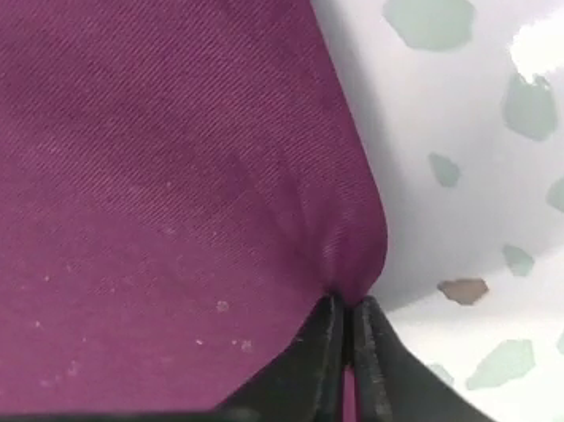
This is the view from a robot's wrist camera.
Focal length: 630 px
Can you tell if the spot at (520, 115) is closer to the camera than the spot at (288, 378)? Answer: No
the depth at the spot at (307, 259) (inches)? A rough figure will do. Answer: Measured from the camera, the spot at (307, 259) is 6in away.
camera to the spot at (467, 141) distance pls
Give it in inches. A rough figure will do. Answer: The scene depth at the spot at (467, 141) is 5in.
